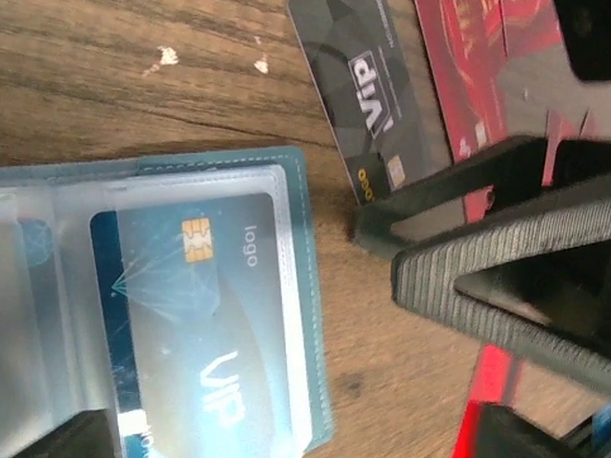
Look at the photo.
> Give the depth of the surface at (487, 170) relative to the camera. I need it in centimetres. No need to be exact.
About 18 cm
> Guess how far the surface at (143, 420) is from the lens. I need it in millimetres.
About 118 mm
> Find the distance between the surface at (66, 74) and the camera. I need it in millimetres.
About 119 mm
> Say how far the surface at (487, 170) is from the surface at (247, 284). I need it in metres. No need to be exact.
About 0.10 m
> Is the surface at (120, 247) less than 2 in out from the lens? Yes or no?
No
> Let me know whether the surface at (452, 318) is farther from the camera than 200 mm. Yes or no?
No
